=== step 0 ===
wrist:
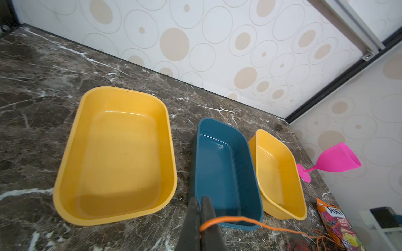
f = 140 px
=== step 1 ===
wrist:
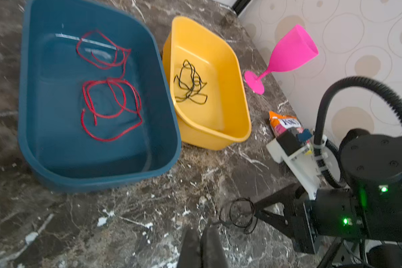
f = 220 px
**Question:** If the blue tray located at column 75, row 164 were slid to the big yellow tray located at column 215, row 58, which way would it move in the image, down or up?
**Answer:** up

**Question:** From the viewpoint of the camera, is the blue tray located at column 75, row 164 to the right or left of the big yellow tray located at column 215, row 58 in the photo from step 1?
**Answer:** left

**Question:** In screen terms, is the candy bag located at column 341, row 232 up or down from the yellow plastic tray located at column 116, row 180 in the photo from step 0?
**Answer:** down

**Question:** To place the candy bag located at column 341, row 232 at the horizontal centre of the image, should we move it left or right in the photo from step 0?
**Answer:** left

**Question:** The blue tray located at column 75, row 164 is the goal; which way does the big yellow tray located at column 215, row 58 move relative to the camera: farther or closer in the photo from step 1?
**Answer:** closer

